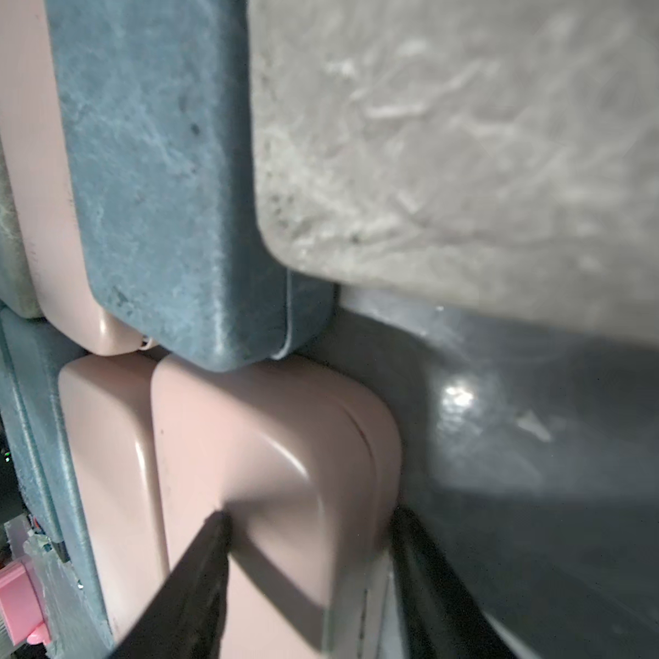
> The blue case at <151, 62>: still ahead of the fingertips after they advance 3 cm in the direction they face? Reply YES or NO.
NO
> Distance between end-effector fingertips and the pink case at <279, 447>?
roughly 3.3 cm
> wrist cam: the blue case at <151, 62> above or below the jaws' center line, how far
9.7 cm up
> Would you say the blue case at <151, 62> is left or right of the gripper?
left
